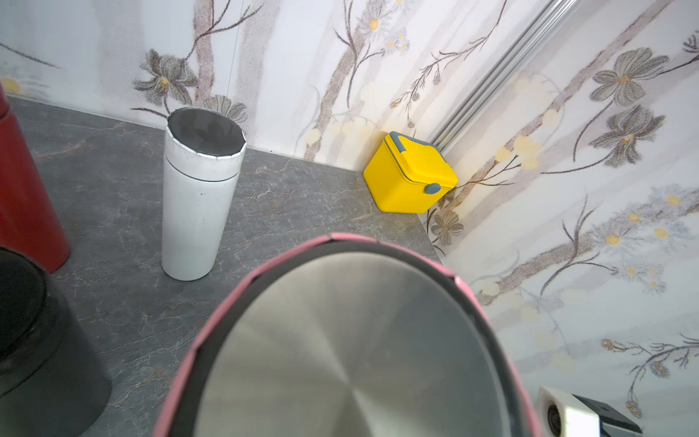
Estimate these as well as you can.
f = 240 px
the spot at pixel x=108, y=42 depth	38 centimetres
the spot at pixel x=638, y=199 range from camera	46 centimetres
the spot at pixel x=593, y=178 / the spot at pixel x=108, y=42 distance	91 centimetres
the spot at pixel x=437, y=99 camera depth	69 centimetres
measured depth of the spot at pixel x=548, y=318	56 centimetres
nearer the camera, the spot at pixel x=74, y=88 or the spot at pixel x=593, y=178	The spot at pixel x=74, y=88
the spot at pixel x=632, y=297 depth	46 centimetres
